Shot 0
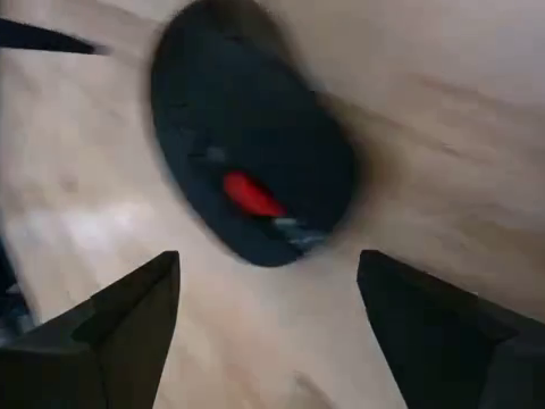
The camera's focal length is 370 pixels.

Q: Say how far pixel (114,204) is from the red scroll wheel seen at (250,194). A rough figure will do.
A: 14 centimetres
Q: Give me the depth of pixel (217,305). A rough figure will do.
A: 16 centimetres
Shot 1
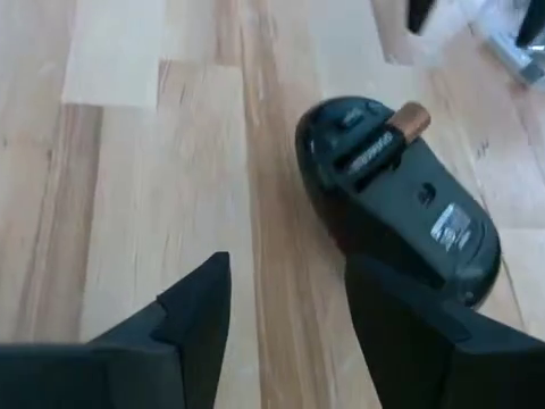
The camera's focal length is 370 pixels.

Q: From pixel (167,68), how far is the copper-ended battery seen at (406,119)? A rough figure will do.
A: 13 centimetres
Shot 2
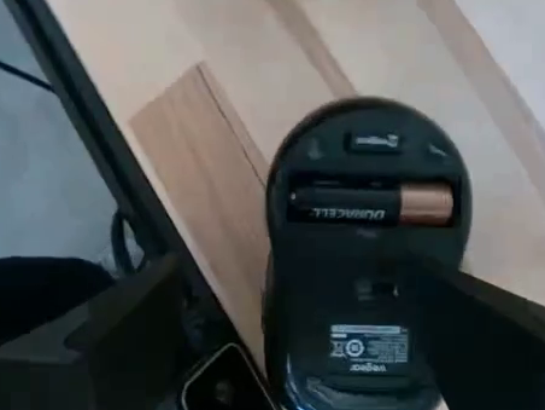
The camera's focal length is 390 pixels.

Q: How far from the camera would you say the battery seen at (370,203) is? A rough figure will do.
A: 11 centimetres
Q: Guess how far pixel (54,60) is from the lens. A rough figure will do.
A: 19 centimetres
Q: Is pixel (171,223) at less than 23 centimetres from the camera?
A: yes
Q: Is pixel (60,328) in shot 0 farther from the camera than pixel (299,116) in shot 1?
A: no
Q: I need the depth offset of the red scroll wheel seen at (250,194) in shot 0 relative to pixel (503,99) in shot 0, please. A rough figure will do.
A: 3 centimetres
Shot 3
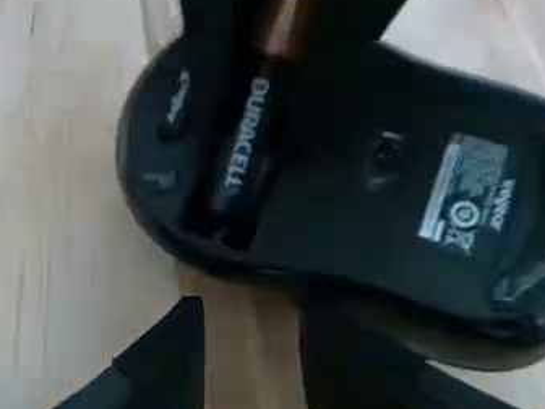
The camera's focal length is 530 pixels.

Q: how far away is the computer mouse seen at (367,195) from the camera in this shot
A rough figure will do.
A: 11 centimetres
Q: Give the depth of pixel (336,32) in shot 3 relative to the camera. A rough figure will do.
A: 11 centimetres
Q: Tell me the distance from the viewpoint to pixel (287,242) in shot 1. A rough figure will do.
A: 18 centimetres
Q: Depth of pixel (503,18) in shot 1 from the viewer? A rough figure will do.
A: 29 centimetres
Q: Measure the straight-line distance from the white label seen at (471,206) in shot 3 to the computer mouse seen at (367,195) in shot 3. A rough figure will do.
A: 2 centimetres
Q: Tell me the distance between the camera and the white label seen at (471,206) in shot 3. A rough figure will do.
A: 11 centimetres
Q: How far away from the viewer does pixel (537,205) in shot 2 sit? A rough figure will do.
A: 13 centimetres
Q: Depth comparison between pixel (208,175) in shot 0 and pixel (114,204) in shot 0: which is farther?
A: pixel (114,204) in shot 0
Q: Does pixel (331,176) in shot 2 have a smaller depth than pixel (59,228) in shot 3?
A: yes
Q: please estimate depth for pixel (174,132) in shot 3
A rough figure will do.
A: 11 centimetres
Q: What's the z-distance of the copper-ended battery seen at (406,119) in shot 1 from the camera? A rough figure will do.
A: 16 centimetres
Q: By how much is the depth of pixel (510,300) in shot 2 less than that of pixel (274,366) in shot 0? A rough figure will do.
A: 6 centimetres
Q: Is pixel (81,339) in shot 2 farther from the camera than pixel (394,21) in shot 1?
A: no
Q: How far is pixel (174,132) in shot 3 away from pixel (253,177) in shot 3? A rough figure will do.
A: 2 centimetres
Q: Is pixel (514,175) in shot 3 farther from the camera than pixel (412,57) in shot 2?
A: no
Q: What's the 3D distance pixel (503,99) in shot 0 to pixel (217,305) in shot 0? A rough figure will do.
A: 12 centimetres
